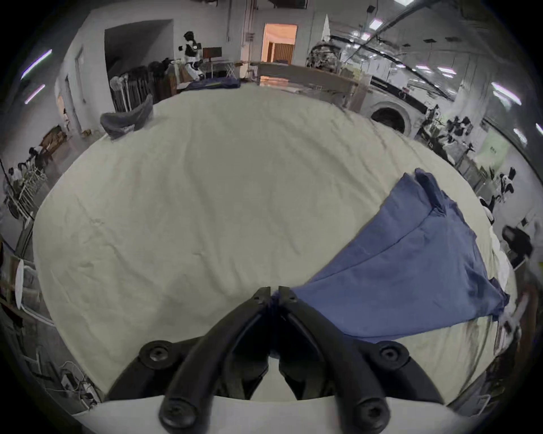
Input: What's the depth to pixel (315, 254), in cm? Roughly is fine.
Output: It's roughly 18 centimeters from the lens.
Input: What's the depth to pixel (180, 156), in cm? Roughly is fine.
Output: It's roughly 25 centimeters from the lens.
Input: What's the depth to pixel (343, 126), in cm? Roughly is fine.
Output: It's roughly 44 centimeters from the lens.
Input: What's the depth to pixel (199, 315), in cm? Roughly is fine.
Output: It's roughly 13 centimeters from the lens.
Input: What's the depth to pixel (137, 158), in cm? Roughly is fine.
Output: It's roughly 24 centimeters from the lens.
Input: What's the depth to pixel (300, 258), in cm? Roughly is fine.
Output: It's roughly 17 centimeters from the lens.
